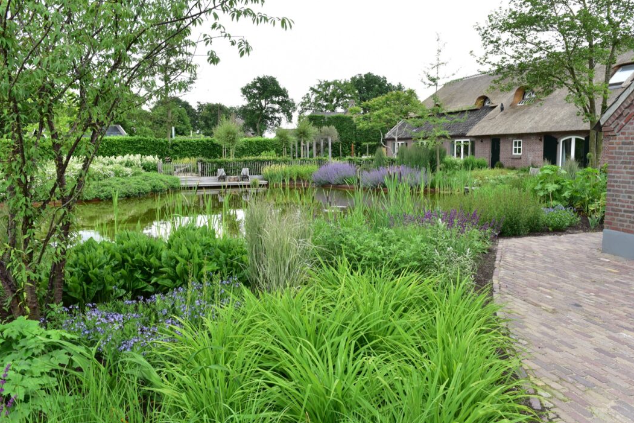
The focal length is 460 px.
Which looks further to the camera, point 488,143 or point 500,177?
point 488,143

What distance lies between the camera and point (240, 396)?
2.23 metres

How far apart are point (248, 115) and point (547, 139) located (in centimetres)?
4620

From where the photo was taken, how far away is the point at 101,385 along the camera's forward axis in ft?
7.60

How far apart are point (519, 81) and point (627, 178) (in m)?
14.0

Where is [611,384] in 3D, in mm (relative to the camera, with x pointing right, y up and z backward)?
(1981, -1165, -3083)

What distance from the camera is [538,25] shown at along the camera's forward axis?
17.4m

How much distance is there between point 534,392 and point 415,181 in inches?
445

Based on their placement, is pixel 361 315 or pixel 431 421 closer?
pixel 431 421

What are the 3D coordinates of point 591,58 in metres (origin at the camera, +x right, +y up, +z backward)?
(10.32, 5.76, -17.37)

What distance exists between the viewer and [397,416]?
199 cm

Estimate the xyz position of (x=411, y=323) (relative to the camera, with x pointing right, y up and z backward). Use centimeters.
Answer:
(63, -75, -308)

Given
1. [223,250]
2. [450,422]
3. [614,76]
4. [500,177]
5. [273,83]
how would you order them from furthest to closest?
[273,83], [614,76], [500,177], [223,250], [450,422]

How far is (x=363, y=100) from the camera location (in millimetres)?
68707

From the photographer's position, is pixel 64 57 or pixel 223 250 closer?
pixel 64 57

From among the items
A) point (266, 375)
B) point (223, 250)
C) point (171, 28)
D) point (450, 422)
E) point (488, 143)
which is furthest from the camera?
point (488, 143)

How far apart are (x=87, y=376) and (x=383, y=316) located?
5.89 feet

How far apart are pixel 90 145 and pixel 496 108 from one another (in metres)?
30.2

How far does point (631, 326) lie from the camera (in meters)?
4.07

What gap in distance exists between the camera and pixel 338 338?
256cm

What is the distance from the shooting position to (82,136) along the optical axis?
338cm

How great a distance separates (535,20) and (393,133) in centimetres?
2308

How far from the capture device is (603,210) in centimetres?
946
